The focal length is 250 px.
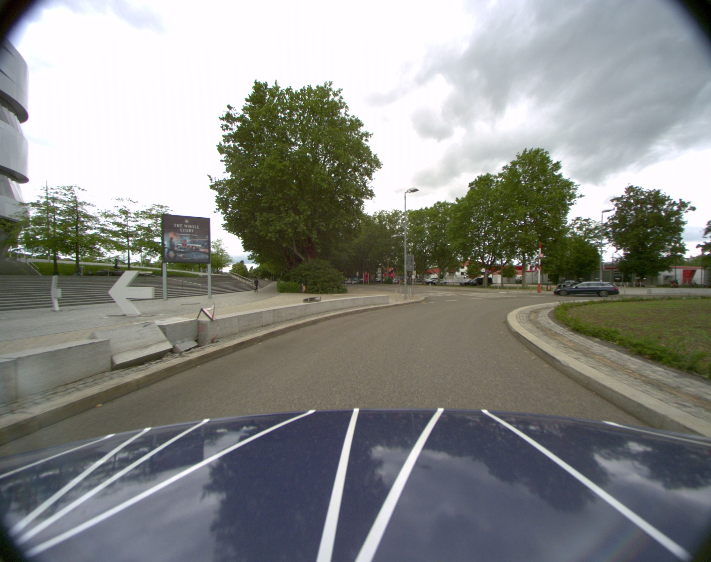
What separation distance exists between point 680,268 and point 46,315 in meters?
78.0

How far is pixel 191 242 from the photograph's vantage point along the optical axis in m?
19.2

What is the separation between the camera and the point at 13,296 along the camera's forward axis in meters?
16.3

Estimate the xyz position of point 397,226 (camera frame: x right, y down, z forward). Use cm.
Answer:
(1086, -1535, 6748)

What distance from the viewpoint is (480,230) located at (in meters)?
46.6

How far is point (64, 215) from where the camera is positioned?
1042 inches

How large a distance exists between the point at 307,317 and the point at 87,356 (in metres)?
6.84

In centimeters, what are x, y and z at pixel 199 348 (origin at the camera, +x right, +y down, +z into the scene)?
(-377, 154, 599)

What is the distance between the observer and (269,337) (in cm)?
720

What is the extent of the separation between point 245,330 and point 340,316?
15.6 feet

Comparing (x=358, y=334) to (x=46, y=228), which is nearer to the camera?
(x=358, y=334)

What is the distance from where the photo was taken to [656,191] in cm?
4027

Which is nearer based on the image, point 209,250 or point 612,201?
point 209,250

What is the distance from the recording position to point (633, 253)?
40.1m

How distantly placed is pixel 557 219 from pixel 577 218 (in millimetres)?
20149

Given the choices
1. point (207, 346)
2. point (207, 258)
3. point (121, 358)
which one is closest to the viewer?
point (121, 358)

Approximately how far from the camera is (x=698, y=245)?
34.2 metres

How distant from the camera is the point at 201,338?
19.7 feet

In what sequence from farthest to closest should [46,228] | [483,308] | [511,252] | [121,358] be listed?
[511,252]
[46,228]
[483,308]
[121,358]

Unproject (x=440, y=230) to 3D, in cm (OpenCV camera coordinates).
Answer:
(1836, -1179, 5506)

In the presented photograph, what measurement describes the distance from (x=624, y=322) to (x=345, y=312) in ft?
33.9

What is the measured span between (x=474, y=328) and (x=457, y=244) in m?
37.3

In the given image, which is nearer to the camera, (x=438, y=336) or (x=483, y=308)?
(x=438, y=336)
